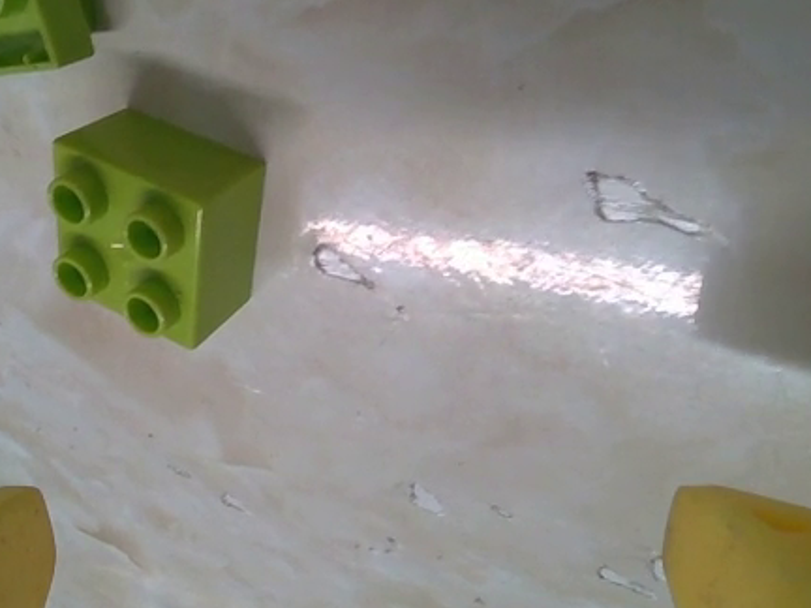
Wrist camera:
The square lime brick near [154, 226] would fall on which page of a book spread, right or left, if the image is printed mirrored?
Right.
Suppose a robot drags the square lime brick near [154, 226] a little to the left. Relative to the image, is that away from the centre or toward the centre?
Away from the centre.
